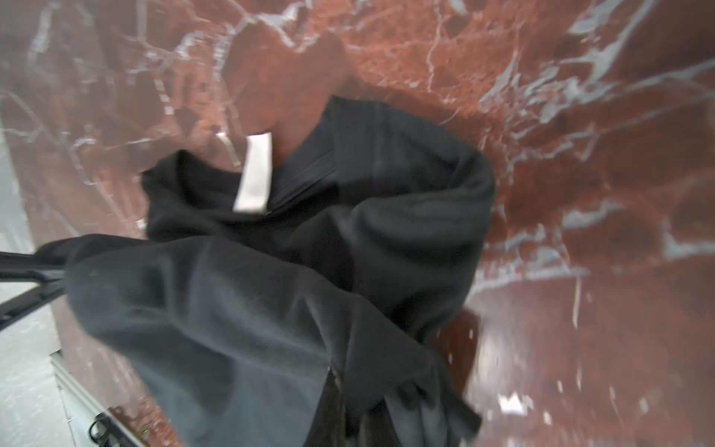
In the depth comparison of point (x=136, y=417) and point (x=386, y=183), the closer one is point (x=386, y=183).
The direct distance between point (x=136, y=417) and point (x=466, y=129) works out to 54.8 cm.
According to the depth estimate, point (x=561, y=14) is 9.1 cm from the camera.
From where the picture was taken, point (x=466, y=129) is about 11.1 cm away.
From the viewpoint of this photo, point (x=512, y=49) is 9.9 cm away.
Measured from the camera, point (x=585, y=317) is 10.5 cm away.
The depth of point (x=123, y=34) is 20.6 cm.
